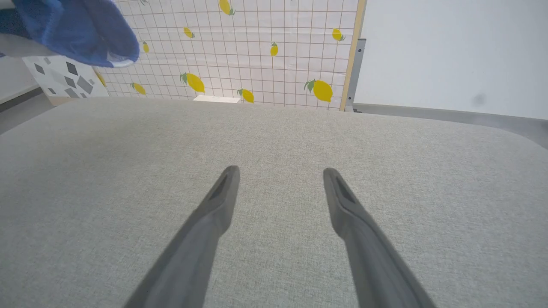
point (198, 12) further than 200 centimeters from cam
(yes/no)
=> no
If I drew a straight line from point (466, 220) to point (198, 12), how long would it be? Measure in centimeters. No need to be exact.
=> about 95 centimeters
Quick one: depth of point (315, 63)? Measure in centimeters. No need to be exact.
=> about 80 centimeters
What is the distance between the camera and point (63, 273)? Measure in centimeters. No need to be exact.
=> about 18 centimeters
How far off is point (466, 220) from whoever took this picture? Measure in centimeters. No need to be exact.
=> about 21 centimeters
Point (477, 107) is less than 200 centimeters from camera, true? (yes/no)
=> yes
